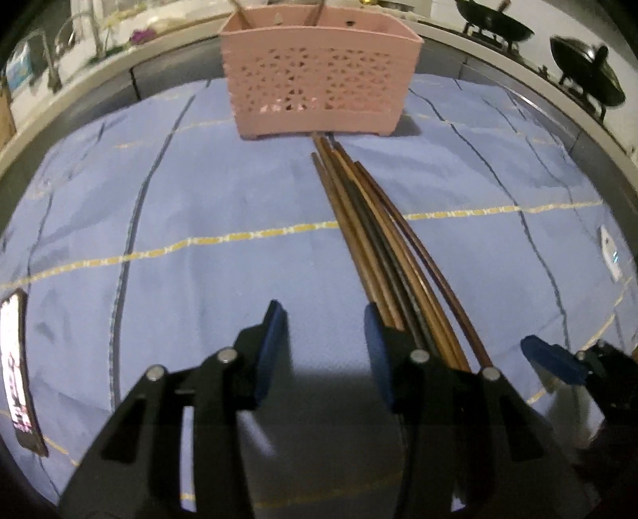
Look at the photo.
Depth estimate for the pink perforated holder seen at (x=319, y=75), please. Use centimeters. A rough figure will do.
16 centimeters
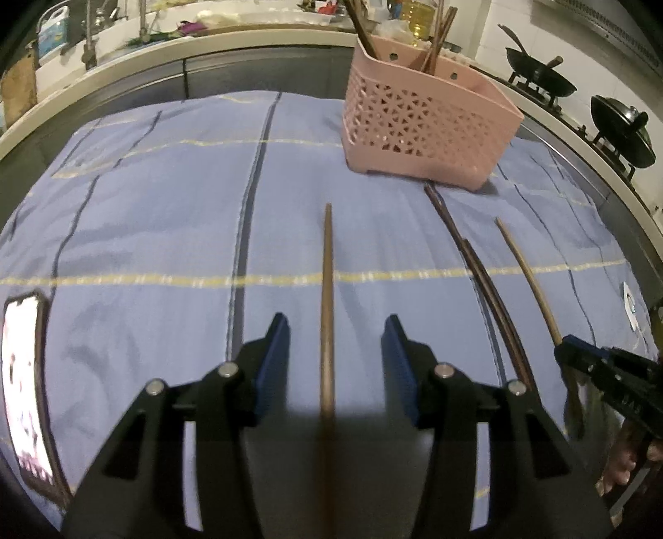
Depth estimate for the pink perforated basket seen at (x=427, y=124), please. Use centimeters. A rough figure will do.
18 centimeters
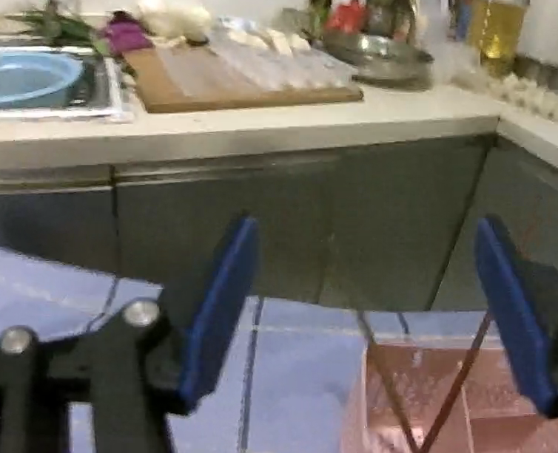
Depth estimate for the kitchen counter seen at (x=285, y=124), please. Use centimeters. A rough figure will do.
67 centimeters
